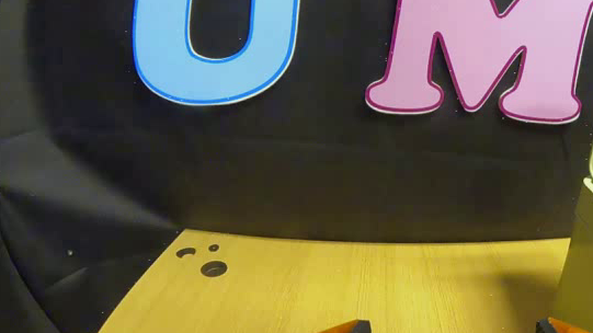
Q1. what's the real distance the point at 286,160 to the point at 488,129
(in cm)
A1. Measured point to point, the point at 286,160 and the point at 488,129 are 32.7 cm apart.

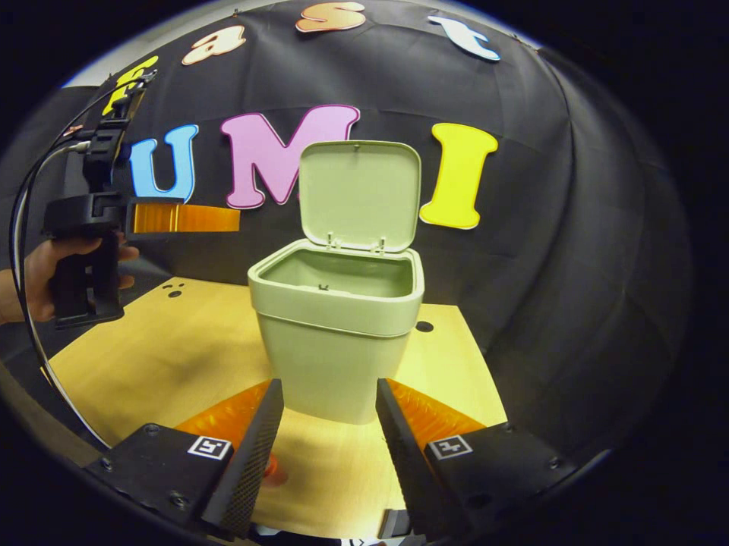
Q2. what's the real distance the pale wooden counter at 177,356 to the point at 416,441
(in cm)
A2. Measured point to point, the pale wooden counter at 177,356 and the point at 416,441 are 57.7 cm apart.

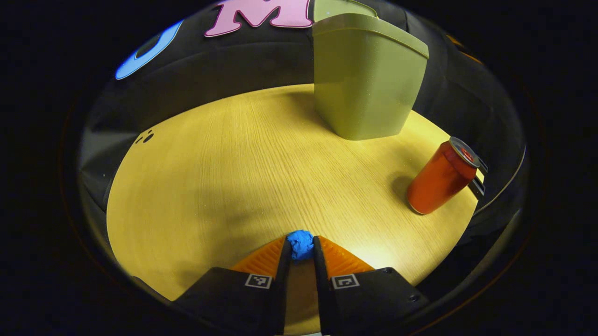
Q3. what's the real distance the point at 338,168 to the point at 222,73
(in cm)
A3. Measured point to point, the point at 338,168 and the point at 222,73 are 50.2 cm apart.

